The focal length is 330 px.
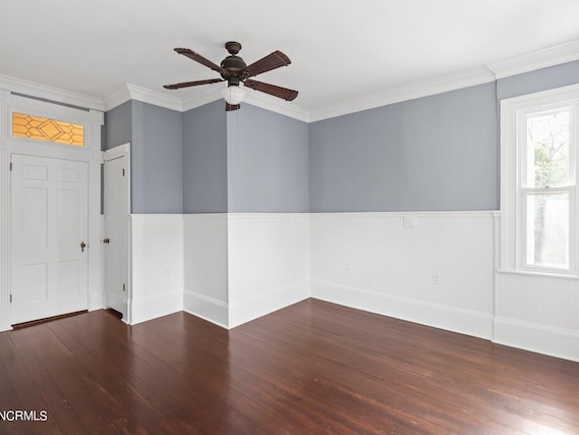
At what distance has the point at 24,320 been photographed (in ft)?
12.2

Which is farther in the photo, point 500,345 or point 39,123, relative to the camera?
point 39,123

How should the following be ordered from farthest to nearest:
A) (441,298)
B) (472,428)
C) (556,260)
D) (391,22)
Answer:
1. (441,298)
2. (556,260)
3. (391,22)
4. (472,428)

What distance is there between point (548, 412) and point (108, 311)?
15.0ft

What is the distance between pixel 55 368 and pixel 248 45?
10.5 feet

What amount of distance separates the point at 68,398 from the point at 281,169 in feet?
10.8

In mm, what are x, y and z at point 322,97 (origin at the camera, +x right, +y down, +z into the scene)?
(423, -1564, 4263)

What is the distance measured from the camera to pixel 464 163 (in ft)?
11.8

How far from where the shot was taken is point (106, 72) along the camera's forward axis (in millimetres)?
3381

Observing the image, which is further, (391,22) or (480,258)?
(480,258)

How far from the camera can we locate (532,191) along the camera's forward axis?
10.4ft

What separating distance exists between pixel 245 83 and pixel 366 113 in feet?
7.06

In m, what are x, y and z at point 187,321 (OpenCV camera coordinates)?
(-1.23, 1.25, 3.91)

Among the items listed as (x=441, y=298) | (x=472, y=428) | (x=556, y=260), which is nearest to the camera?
(x=472, y=428)

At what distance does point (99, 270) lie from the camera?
4324 mm

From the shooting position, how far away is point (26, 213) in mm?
3737

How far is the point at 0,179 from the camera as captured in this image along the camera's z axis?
3527 millimetres

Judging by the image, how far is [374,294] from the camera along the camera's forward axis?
425 cm

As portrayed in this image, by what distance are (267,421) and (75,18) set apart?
10.4 feet

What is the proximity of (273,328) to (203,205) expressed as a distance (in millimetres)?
1718

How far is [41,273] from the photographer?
3856 millimetres

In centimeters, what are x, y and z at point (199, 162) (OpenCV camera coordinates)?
(-113, -69, 411)

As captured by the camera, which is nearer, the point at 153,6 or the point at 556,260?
the point at 153,6
